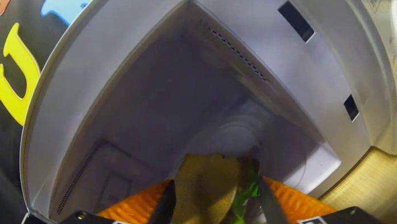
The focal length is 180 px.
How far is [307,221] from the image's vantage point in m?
0.06

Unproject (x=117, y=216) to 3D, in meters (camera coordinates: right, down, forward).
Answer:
(-0.049, 0.069, 0.083)

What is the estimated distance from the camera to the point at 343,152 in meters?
0.11

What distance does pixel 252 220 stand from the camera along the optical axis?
13.7 centimetres

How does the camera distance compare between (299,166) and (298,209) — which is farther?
(299,166)

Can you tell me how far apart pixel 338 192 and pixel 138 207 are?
184 millimetres

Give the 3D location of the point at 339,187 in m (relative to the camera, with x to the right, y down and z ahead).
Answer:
(0.143, 0.091, 0.134)

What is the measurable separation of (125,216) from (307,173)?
14.1 centimetres

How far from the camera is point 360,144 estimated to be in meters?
0.11

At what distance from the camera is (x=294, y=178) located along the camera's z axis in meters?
0.14

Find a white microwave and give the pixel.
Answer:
(311, 0)

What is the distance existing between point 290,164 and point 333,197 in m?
0.07

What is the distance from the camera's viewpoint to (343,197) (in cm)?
12.2

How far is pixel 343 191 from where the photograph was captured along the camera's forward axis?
5.02 inches

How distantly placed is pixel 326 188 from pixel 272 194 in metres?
0.07

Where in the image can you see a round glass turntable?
[244,132]

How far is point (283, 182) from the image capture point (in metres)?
0.14

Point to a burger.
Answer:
[207, 191]
